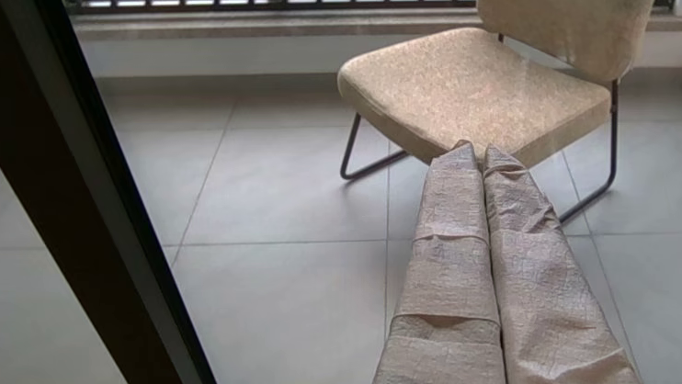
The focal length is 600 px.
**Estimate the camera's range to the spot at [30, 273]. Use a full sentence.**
In this image, the depth of the spot at [30, 273] is roughly 5.7 ft.

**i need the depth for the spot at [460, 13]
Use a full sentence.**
From the viewpoint of this photo, the spot at [460, 13] is 6.9 ft away.

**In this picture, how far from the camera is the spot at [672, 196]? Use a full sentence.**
Relative to the camera, the spot at [672, 196] sits at a depth of 5.5 ft.

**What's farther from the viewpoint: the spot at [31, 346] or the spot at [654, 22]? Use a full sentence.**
Seen from the camera, of the spot at [31, 346] and the spot at [654, 22] the further one is the spot at [654, 22].

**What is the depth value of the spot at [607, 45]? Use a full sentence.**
The range from the camera to the spot at [607, 45] is 4.8 ft.

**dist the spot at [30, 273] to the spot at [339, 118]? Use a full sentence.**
Between the spot at [30, 273] and the spot at [339, 118], the distance is 3.5 ft.

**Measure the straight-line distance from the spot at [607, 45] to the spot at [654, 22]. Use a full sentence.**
The distance separating the spot at [607, 45] and the spot at [654, 22] is roughly 2.6 ft.

